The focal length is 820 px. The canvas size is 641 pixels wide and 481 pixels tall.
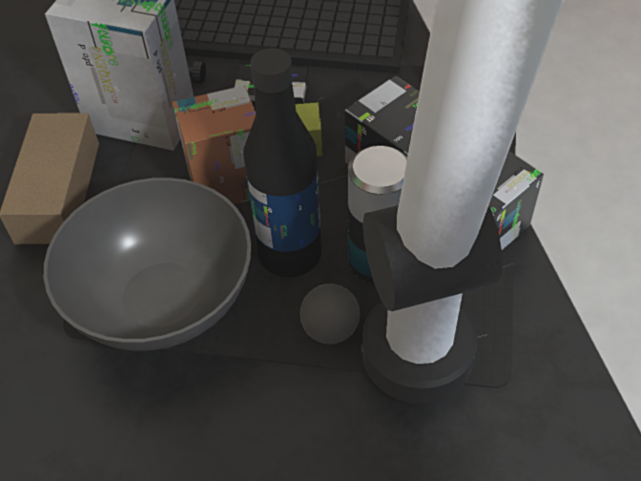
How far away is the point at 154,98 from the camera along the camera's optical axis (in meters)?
0.82

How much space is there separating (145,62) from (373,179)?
26.8 centimetres

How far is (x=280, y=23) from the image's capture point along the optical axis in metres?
0.97

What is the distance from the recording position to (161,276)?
77.0 centimetres

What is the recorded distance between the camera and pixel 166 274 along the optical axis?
0.77m

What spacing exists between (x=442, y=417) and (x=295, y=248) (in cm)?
19.4

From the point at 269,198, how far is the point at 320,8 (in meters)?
0.40

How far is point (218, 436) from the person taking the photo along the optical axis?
67.7 centimetres

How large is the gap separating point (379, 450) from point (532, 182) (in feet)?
0.89

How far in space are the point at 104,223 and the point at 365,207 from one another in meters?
0.25

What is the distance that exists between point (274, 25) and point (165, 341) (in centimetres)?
46.0

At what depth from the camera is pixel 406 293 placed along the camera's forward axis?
563 mm

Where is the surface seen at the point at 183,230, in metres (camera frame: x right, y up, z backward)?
(-0.129, 0.009, -0.782)

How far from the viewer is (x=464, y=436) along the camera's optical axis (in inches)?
26.33

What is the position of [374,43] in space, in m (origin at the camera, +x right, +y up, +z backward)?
(0.062, 0.227, -0.947)

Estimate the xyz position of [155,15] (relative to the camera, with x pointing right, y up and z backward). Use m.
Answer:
(-0.152, 0.207, -0.768)

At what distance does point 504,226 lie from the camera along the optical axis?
2.446 feet

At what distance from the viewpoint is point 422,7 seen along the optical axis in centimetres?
245.2
